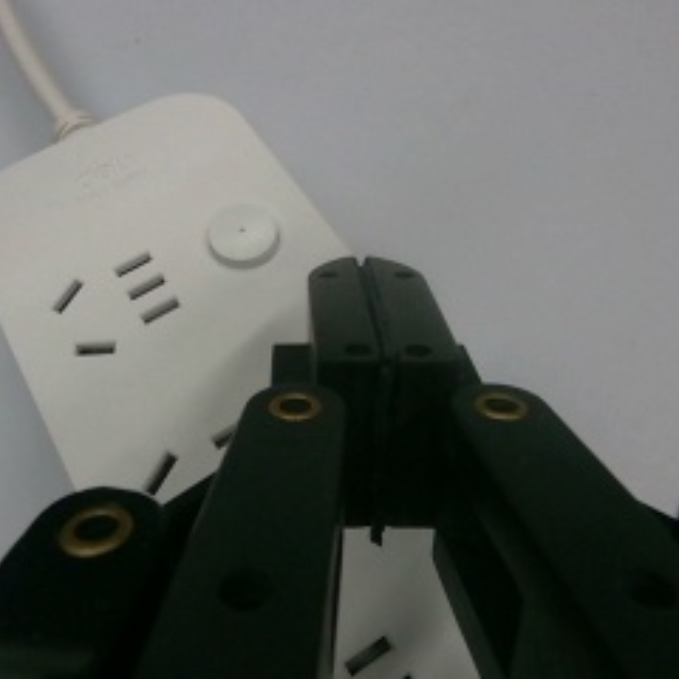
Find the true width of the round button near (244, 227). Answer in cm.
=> Approx. 1.4 centimeters.
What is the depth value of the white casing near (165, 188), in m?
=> Approx. 0.133 meters.
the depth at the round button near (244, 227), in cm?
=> Approx. 12.6 centimeters.
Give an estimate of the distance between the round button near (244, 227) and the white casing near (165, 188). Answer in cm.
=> Approx. 2.1 centimeters.
